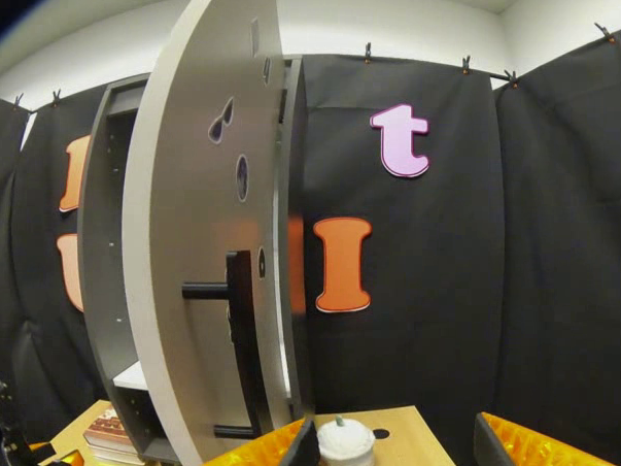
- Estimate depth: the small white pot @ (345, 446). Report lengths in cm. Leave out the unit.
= 50.3
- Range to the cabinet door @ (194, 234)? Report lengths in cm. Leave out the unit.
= 17.1
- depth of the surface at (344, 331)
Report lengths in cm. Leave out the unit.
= 93.4
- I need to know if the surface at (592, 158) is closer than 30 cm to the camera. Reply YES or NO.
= NO.
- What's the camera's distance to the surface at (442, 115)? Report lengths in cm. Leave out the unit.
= 99.3
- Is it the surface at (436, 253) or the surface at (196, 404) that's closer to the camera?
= surface at (196, 404)
